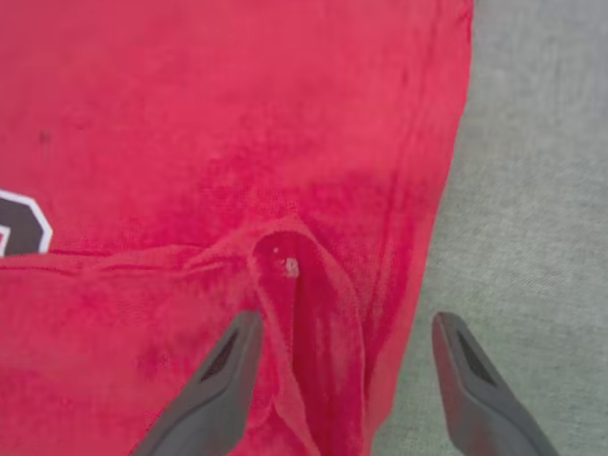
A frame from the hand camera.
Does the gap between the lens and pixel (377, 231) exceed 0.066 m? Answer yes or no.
Yes
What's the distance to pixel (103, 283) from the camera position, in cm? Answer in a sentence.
The camera is separated from pixel (103, 283) by 16.0 cm.
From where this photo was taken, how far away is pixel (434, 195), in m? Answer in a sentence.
Along the camera's viewing axis, pixel (434, 195) is 0.158 m out.
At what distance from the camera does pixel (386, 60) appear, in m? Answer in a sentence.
Seen from the camera, pixel (386, 60) lies at a depth of 0.169 m.
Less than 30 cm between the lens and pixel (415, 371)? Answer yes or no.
Yes
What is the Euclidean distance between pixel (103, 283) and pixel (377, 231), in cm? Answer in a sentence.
The real-world distance between pixel (103, 283) and pixel (377, 231) is approximately 10.0 cm.
